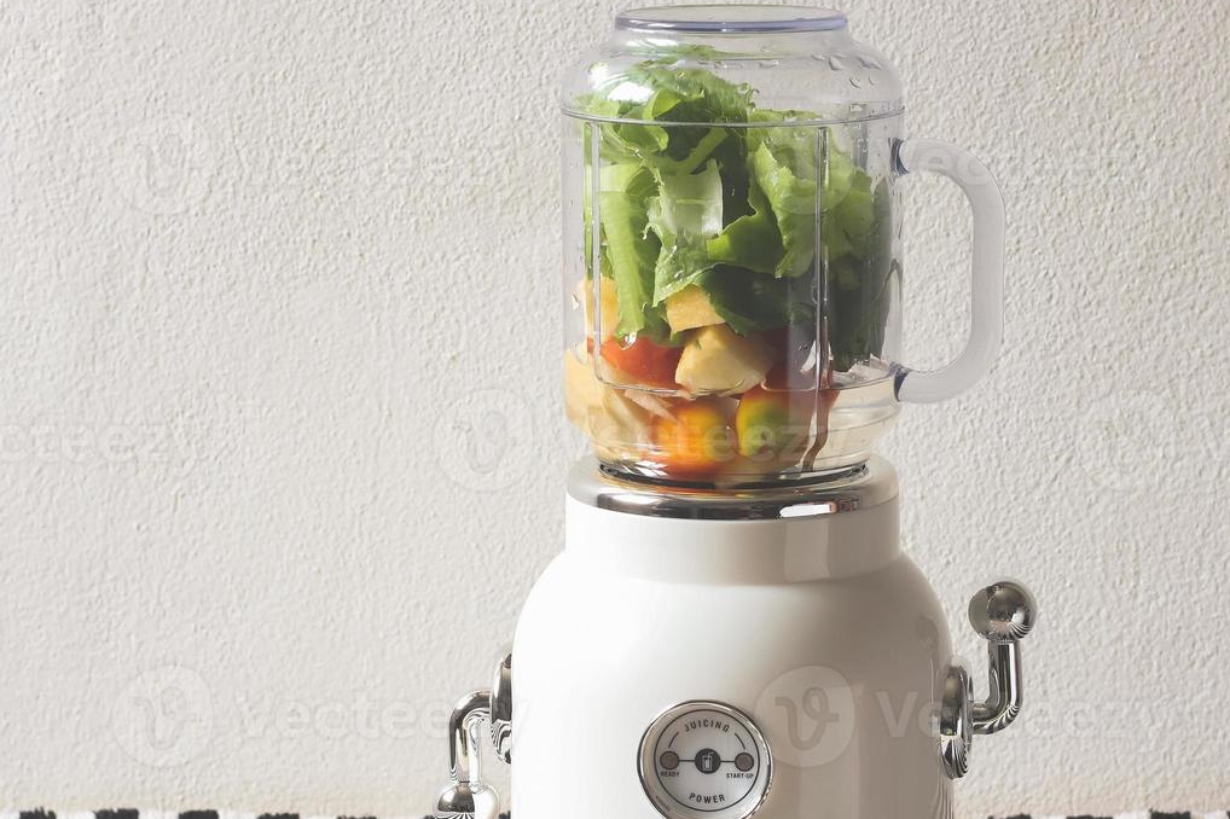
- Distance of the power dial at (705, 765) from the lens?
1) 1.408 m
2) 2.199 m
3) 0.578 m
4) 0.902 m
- 4)
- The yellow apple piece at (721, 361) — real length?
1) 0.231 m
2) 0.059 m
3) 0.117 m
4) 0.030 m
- 4)
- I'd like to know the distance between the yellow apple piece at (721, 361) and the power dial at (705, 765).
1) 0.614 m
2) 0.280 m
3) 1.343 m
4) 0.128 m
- 4)
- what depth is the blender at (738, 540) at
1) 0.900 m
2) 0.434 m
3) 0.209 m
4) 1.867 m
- 1)
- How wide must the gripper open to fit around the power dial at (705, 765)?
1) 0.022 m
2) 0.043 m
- 2)
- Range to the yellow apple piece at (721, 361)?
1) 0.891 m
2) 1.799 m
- 1)
